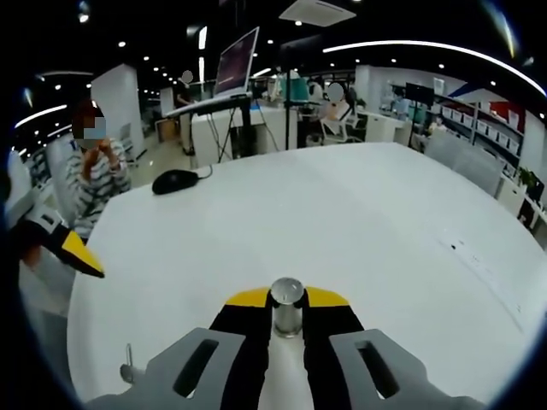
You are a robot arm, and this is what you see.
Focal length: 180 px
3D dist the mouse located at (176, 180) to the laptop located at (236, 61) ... 480 mm
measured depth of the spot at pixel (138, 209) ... 278 mm
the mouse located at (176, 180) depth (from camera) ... 328 mm
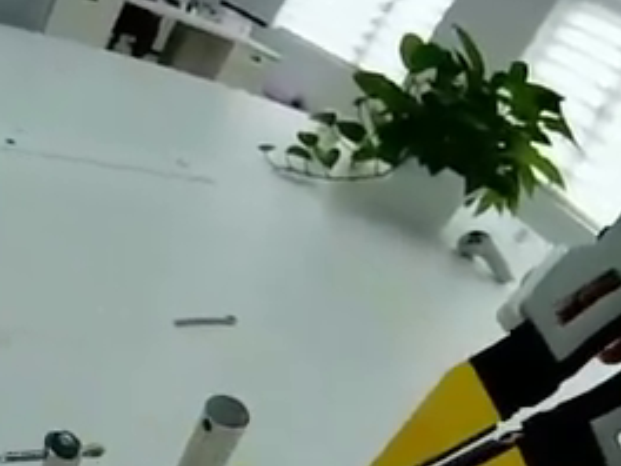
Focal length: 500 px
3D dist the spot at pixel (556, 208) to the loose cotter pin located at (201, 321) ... 2301 mm
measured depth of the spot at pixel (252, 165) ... 734 mm
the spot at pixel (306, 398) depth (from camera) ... 327 mm
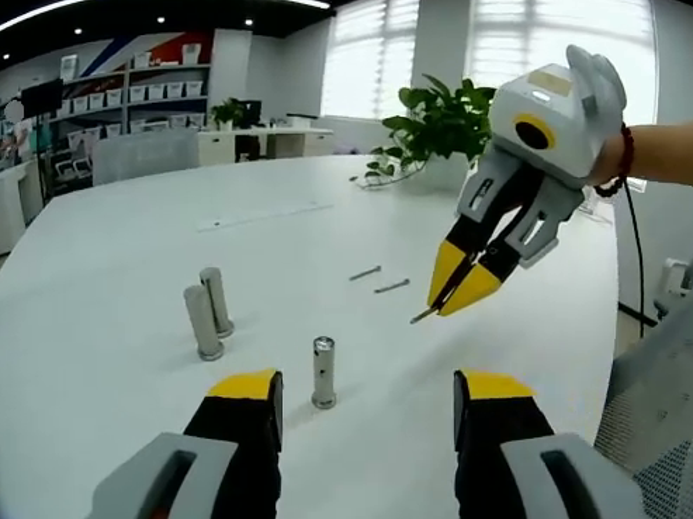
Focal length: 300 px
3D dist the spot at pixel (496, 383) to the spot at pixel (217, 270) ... 226 mm
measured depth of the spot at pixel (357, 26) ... 3042 mm
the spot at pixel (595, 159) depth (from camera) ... 119 mm
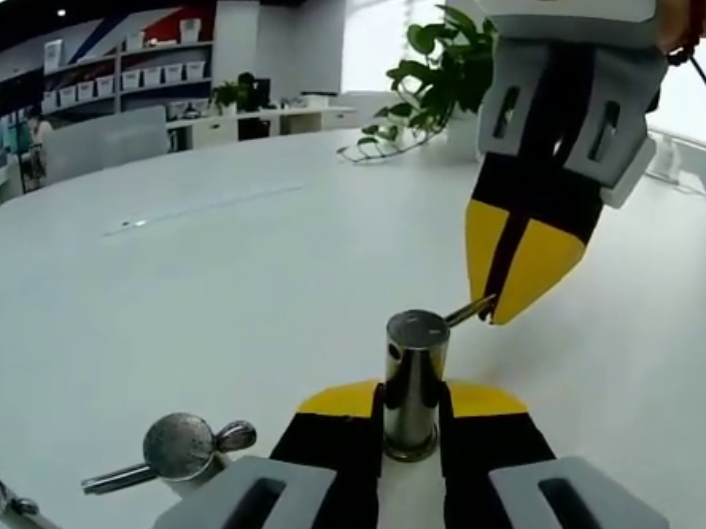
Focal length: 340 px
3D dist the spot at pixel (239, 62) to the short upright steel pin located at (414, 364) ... 5424 mm
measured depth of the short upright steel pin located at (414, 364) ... 98 mm
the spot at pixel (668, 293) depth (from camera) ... 201 mm
